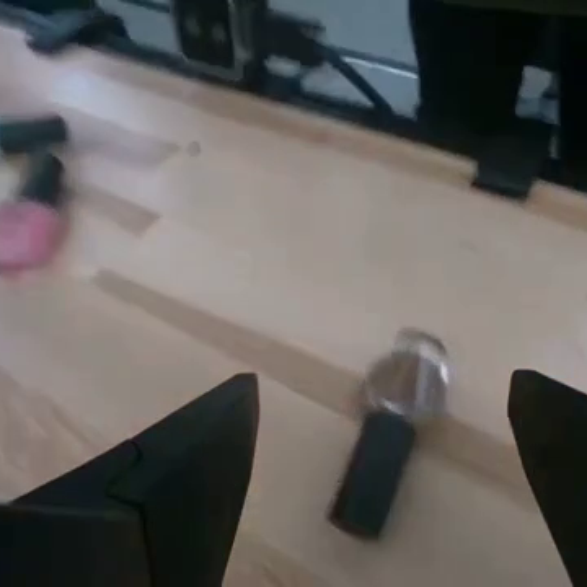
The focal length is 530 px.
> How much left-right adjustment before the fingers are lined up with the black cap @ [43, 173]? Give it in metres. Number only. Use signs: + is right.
-0.150
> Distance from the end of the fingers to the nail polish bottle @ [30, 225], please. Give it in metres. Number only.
0.187
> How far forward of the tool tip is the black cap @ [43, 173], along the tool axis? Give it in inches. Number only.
6.0
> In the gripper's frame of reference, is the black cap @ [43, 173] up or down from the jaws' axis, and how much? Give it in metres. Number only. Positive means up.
0.027
